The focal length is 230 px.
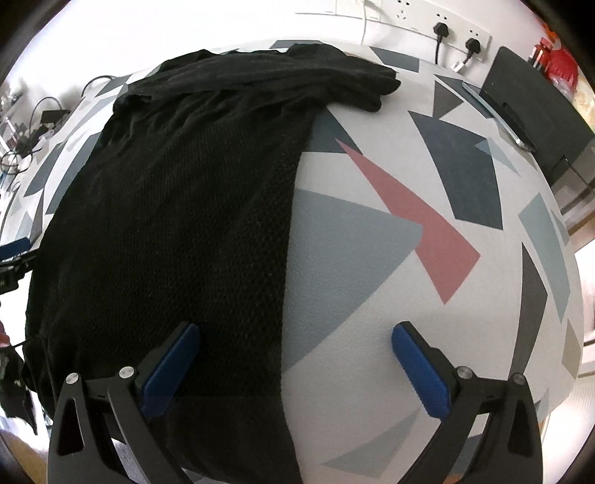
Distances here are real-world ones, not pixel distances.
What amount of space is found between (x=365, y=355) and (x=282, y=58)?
0.30 m

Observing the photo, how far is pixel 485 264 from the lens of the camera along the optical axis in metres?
0.12

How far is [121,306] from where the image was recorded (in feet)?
0.36

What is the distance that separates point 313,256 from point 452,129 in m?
0.21

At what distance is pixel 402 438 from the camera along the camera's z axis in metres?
0.09

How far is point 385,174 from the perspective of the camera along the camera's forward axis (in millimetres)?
146

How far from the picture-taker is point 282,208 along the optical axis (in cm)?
13.3

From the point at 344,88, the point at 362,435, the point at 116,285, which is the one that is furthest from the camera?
the point at 344,88

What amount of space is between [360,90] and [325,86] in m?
0.03

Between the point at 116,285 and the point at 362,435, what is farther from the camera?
the point at 116,285

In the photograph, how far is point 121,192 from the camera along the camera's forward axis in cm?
14.6

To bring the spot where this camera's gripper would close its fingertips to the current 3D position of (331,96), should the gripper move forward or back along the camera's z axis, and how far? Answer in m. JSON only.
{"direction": "forward", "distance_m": 0.046}

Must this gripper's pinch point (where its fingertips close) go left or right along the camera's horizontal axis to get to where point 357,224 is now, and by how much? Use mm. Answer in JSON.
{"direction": "right", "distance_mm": 36}

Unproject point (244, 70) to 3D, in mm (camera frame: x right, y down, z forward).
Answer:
(-55, -198, 184)

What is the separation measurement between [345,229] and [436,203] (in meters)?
0.07

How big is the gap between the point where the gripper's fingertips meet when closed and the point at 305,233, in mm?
49

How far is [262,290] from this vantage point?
0.11 metres

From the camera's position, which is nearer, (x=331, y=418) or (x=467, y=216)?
(x=331, y=418)

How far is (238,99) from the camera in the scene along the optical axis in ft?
0.59

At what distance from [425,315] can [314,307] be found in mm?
64

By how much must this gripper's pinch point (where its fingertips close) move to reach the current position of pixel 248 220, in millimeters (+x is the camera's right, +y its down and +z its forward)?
(-28, -56, 1)

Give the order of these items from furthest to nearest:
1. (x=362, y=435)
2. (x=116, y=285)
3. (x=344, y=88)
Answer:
(x=344, y=88)
(x=116, y=285)
(x=362, y=435)

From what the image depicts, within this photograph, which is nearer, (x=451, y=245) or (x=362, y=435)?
(x=362, y=435)

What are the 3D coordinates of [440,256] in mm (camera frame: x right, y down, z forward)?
(90, 1, 122)

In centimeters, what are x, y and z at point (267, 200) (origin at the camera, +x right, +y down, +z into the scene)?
(-1.6, -3.3, 13.6)

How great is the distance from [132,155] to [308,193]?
17.5 centimetres

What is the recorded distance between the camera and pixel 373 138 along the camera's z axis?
16.1 centimetres
